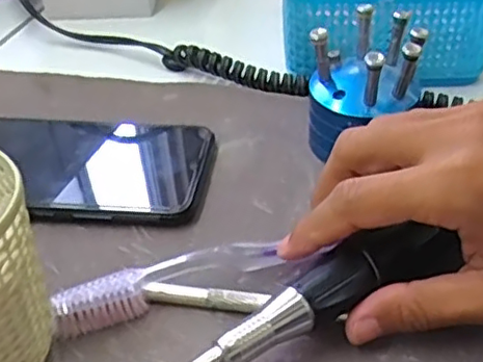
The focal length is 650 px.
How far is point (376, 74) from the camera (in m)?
0.32
